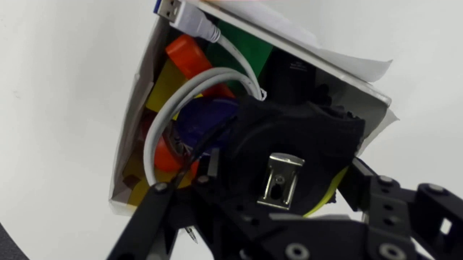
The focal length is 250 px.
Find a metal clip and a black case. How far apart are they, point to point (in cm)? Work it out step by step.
Metal clip: at (285, 163), depth ≈ 13.5 cm
Black case: at (322, 142), depth ≈ 13.5 cm
Offset in the image plane ≈ 2.3 cm
Depth offset = 13.5 - 13.5 = 0.0 cm
Straight-line distance = √(offset in the image plane² + depth offset²) = √(2.3² + 0.0²) = 2.3 cm
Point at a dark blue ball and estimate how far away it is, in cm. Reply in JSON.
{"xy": [202, 119], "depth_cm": 19.7}
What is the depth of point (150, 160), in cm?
17.5
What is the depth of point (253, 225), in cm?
8.4
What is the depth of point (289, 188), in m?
0.139
